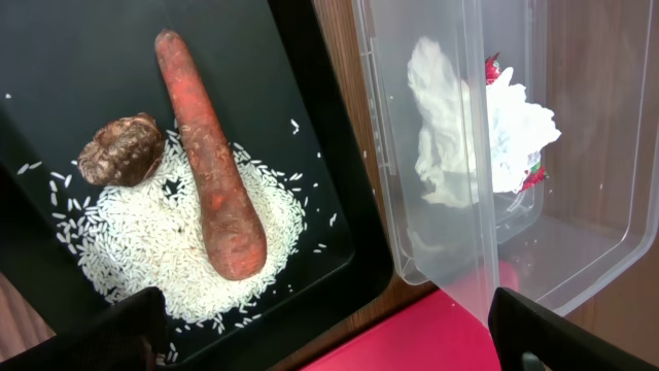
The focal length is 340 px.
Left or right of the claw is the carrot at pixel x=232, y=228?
left
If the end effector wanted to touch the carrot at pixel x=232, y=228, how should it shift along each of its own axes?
55 mm left / 33 mm down / 89 mm forward
